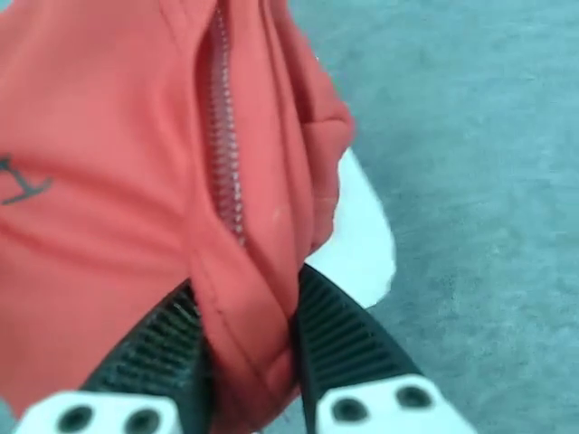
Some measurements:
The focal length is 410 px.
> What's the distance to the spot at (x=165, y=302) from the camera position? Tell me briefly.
The depth at the spot at (x=165, y=302) is 10.5 centimeters.
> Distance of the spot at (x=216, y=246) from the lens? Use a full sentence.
In this image, the depth of the spot at (x=216, y=246) is roughly 10.2 centimeters.
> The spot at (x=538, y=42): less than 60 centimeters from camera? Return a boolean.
true
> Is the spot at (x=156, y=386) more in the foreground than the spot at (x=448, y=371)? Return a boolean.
true
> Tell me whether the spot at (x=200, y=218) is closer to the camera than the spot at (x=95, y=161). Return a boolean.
true
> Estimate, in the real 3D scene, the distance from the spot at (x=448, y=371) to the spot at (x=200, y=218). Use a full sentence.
The vector from the spot at (x=448, y=371) to the spot at (x=200, y=218) has a length of 19.9 centimeters.
